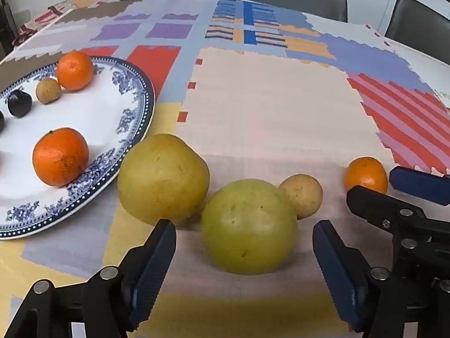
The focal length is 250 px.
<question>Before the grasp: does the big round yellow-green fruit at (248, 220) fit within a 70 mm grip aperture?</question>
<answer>yep</answer>
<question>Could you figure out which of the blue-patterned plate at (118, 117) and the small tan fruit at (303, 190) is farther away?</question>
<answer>blue-patterned plate</answer>
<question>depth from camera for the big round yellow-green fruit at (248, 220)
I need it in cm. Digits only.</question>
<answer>10.5</answer>
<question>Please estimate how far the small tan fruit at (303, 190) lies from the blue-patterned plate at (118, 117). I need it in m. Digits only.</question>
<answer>0.149</answer>
